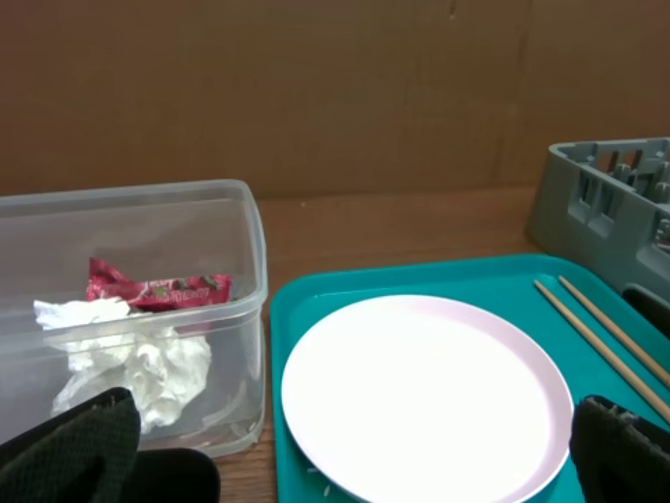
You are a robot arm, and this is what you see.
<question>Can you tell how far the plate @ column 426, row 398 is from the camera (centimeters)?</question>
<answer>approx. 30.1cm</answer>
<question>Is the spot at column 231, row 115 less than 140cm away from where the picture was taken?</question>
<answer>yes</answer>
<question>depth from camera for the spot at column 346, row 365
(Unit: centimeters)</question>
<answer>approx. 32.7cm</answer>
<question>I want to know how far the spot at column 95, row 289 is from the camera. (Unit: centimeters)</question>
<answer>approx. 36.9cm</answer>
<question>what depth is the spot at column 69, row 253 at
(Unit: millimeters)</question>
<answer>approx. 380mm</answer>
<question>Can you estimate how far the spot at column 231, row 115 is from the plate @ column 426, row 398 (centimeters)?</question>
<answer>approx. 41.6cm</answer>
